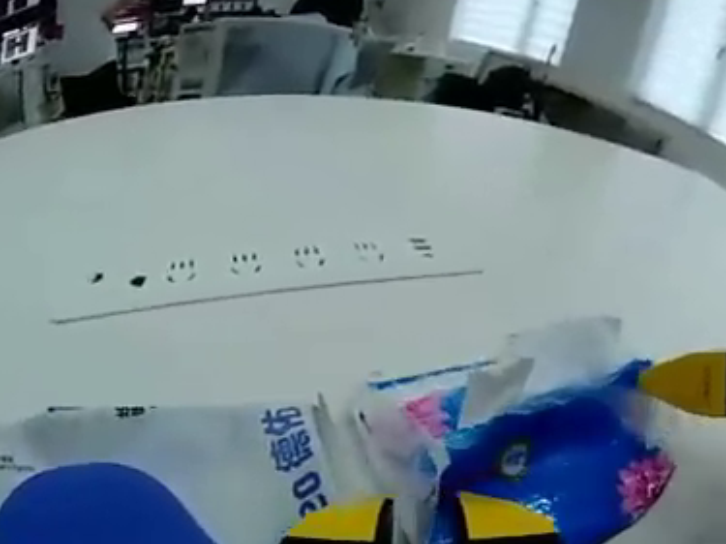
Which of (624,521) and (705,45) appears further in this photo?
(705,45)

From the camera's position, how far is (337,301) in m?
0.238

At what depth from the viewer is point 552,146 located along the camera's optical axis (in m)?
0.700

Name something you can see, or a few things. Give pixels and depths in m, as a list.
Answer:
- white table [250, 179]: 0.372 m
- blue tissue pack [552, 457]: 0.143 m

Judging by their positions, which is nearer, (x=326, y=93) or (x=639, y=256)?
(x=639, y=256)

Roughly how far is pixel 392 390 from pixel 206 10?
5.913m

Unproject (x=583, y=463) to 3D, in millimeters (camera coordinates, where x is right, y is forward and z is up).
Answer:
(94, 144, -81)

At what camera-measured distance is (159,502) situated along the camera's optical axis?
115mm

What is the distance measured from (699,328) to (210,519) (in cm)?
38.2

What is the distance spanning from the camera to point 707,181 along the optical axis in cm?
109.1

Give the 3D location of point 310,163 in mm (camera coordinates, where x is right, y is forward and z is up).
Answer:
(-56, 419, 114)

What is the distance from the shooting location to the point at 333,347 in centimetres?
20.6

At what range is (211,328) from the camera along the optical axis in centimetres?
20.8

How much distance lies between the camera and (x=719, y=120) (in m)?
1.474

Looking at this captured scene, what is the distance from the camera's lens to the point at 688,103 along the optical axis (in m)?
1.639

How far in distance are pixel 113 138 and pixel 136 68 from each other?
3007 millimetres

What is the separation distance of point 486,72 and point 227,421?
2.691 meters

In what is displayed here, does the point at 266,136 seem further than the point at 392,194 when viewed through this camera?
Yes
